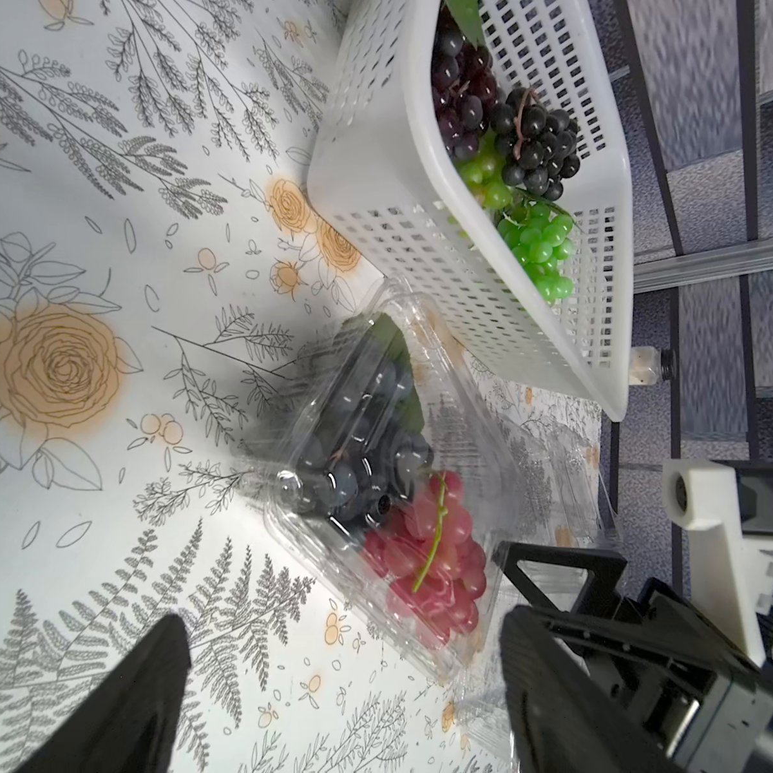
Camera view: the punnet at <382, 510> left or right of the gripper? right
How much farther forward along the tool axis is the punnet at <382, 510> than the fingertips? 9.7cm
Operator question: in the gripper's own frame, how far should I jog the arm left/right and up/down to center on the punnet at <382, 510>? 2.1cm right and 5.6cm down
